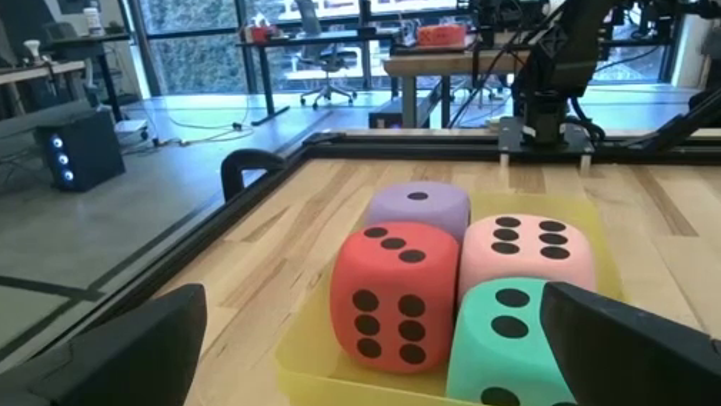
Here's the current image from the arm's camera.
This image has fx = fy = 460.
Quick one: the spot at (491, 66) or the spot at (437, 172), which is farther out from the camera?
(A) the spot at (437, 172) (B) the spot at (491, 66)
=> B
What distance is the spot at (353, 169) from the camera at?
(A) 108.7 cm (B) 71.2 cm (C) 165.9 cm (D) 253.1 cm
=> B
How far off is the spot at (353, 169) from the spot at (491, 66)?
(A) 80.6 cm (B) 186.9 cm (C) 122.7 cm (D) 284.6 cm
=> C
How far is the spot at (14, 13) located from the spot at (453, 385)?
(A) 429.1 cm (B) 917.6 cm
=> A
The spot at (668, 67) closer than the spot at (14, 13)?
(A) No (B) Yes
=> A
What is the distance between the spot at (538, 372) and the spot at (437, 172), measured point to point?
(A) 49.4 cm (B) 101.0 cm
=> A
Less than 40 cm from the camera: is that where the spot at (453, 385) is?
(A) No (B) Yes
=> B
